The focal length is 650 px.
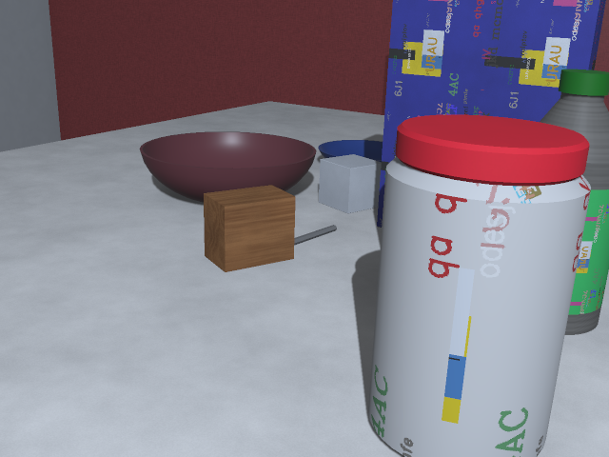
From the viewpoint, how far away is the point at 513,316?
26.1 cm

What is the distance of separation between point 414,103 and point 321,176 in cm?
14.7

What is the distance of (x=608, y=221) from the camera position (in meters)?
0.403

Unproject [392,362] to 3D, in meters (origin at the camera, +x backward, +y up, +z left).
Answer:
(-0.292, -0.060, -0.039)

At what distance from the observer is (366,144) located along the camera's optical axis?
89.2 cm

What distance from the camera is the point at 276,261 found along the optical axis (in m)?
0.530

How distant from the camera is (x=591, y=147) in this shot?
389 mm

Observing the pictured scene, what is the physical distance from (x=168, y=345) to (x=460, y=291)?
0.673ft

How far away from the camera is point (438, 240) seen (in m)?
0.259

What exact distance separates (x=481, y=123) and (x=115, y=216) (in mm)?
424

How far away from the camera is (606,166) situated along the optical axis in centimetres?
38.8

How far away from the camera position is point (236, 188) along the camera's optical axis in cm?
62.3

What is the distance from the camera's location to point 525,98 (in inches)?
20.73

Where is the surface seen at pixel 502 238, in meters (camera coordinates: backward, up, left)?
(-0.249, -0.004, -0.076)

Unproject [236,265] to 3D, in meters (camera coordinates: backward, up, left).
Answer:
(-0.511, -0.028, 0.053)
